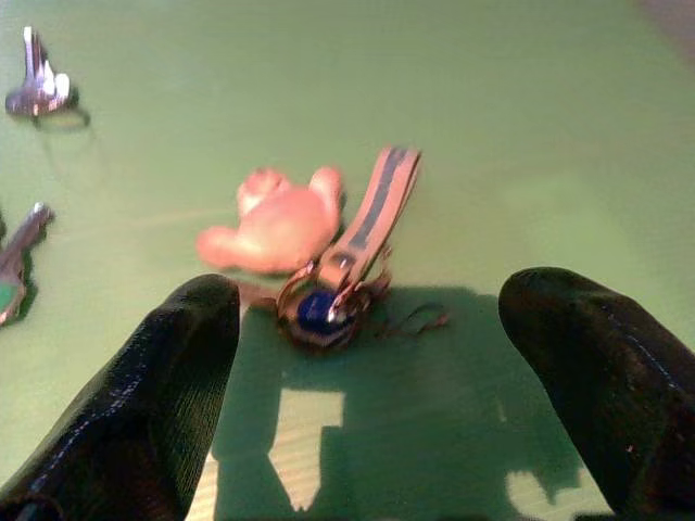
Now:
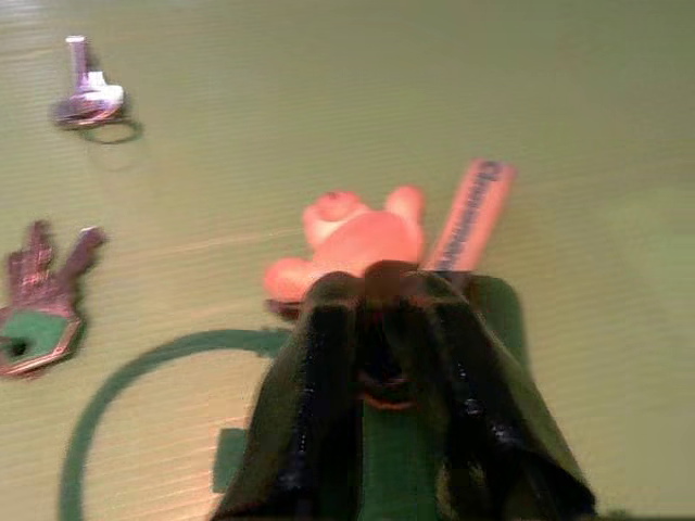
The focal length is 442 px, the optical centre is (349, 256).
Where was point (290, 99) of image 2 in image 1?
[233, 92]
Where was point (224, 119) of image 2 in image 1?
[170, 110]
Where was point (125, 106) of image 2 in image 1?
[74, 96]
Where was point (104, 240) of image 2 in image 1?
[52, 216]
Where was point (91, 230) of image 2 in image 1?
[39, 207]
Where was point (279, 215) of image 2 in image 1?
[219, 195]
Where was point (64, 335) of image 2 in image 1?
[13, 301]
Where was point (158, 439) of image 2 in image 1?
hidden
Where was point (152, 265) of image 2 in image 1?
[99, 239]
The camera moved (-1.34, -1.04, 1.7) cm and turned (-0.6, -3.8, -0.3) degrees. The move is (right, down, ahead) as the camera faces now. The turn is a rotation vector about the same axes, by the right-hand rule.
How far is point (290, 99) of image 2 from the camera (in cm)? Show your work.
In image 1: (233, 92)
Lens distortion: small
Without the rotation = (233, 92) rotated by (0.6, 3.8, 0.3) degrees = (264, 89)
Parallax in x = 264 - 290 = -26 px
Pixels from centre = 264 - 349 = -85 px
Depth = (focal length * move right - pixels from centre * move ahead) / parallax = (442 * (-1.34) - (-85) * 1.7) / (-26) = (-592.28 - (-144.5)) / (-26) = -447.78 / (-26) = 17.2 cm
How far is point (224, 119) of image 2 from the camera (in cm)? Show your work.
In image 1: (170, 110)
Lens distortion: small
Without the rotation = (170, 110) rotated by (0.6, 3.8, 0.3) degrees = (203, 108)
Parallax in x = 203 - 224 = -21 px
Pixels from centre = 203 - 349 = -146 px
Depth = (focal length * move right - pixels from centre * move ahead) / parallax = (442 * (-1.34) - (-146) * 1.7) / (-21) = (-592.28 - (-248.2)) / (-21) = -344.08 / (-21) = 16.4 cm
